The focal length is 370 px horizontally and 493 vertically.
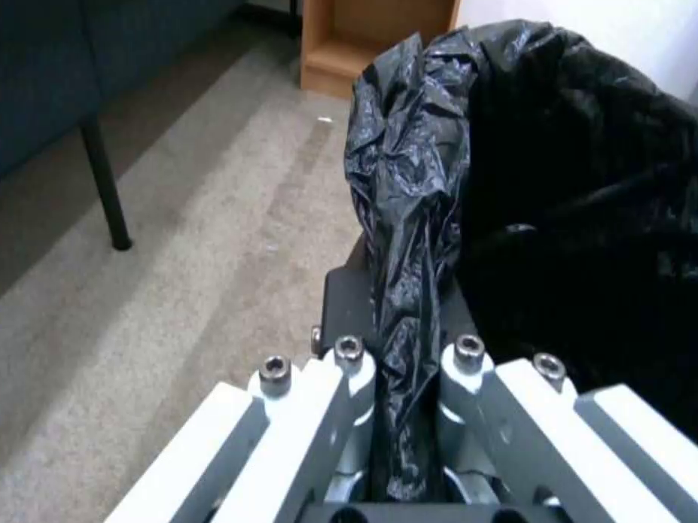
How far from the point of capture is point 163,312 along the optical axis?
21.41 inches

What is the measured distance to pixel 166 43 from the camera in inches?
23.65

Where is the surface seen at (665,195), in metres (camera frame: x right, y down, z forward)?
(0.153, -0.024, 0.175)

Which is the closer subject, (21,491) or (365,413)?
(365,413)

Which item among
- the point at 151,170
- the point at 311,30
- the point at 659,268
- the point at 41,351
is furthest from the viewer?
the point at 311,30

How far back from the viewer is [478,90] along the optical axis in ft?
0.485

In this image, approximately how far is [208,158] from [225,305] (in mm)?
335

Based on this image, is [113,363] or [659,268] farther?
[113,363]

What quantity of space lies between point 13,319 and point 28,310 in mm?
18

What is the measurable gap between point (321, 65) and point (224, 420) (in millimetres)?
1057

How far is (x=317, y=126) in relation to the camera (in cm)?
94.3

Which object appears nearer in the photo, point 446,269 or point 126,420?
point 446,269

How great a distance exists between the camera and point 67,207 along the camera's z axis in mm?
649

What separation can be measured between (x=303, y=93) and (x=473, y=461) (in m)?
1.045

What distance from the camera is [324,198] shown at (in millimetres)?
767

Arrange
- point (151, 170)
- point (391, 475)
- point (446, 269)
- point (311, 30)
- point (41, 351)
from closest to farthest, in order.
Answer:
point (391, 475)
point (446, 269)
point (41, 351)
point (151, 170)
point (311, 30)

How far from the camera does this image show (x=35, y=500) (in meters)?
0.383

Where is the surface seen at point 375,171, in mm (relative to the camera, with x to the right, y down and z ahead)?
(8, -21, 113)

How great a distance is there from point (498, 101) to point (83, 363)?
54.6 centimetres

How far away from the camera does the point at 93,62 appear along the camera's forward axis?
463mm

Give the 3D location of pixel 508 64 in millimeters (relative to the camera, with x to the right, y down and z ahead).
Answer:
(64, -59, 146)

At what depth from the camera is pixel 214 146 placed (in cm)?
82.6

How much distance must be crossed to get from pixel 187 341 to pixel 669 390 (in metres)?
0.518
